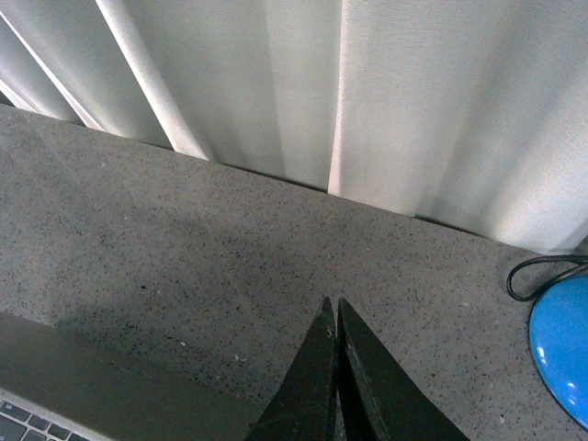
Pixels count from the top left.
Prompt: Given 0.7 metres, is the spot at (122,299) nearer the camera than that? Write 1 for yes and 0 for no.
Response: 1

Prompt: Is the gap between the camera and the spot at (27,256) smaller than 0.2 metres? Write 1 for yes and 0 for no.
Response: 0

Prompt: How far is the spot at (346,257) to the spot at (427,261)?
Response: 0.075 metres

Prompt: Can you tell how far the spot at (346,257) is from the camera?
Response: 0.348 metres

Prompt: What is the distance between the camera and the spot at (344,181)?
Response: 0.358 metres

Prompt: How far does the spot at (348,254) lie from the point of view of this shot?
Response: 0.349 metres

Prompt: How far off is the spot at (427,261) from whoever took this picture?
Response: 0.341 metres

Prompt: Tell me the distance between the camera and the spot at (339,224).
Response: 0.367 metres

